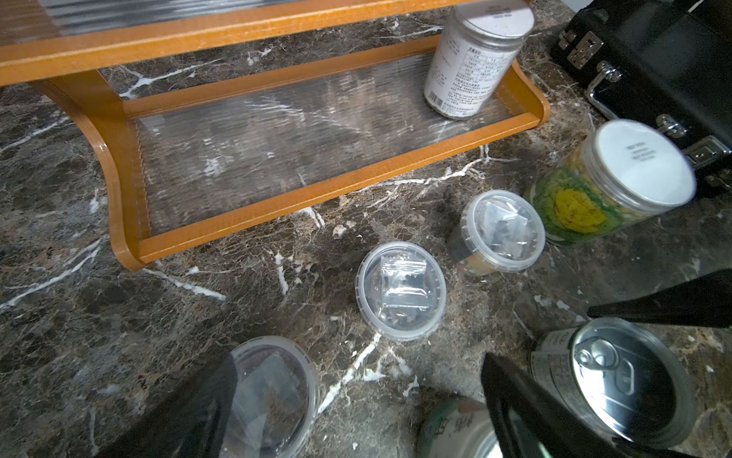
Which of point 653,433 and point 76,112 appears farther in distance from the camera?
point 76,112

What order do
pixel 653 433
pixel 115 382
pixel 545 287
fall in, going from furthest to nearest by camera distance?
1. pixel 545 287
2. pixel 115 382
3. pixel 653 433

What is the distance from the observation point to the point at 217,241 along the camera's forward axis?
26.1 centimetres

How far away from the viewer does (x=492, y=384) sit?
9.5 cm

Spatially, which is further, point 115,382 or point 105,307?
point 105,307

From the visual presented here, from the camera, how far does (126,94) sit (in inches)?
12.70

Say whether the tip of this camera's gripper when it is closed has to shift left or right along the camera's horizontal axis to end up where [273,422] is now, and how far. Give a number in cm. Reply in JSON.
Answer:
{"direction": "left", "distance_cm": 5.3}

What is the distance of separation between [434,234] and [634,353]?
0.556 ft

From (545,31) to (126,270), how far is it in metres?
0.702

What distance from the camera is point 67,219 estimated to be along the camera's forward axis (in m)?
0.256

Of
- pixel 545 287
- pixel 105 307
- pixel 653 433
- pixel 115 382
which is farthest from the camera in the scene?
pixel 545 287

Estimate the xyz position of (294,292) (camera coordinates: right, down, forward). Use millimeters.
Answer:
(-63, 64, 248)

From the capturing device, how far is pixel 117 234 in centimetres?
22.0

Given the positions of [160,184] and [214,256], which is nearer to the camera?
[214,256]

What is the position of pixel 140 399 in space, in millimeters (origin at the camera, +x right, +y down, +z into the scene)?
(-175, 133, 205)

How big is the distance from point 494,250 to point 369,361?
0.467ft

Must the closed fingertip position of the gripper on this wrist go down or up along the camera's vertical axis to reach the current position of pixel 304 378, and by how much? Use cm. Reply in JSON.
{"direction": "down", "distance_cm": 4.3}

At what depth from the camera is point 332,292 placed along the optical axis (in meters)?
0.251

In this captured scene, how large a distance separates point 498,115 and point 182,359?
452mm

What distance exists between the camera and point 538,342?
24.3 cm

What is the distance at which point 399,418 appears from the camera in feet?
0.704

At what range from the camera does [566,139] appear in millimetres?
360

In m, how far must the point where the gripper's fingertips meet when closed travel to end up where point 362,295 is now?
0.094

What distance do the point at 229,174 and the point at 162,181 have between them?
0.069 metres

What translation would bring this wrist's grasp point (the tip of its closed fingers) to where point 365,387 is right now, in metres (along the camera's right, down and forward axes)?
(0.005, 0.083, 0.126)

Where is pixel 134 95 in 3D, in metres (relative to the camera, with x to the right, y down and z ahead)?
(-0.284, -0.149, 0.323)

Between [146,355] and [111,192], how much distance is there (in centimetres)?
13.6
